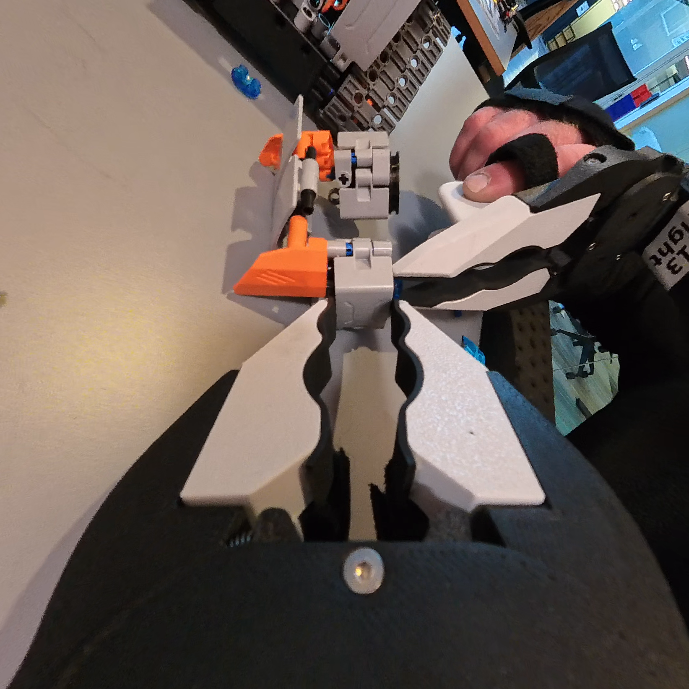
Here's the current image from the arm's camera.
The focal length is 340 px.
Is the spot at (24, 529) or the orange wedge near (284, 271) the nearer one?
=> The spot at (24, 529) is closest.
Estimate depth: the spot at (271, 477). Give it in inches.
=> Approximately 2.7 inches.
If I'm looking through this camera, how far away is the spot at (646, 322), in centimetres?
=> Maybe 30.6 centimetres.
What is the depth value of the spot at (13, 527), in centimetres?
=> The depth is 9.2 centimetres.
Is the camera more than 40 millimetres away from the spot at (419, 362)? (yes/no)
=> Yes.
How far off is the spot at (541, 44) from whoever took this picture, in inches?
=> It's roughly 160.6 inches from the lens.
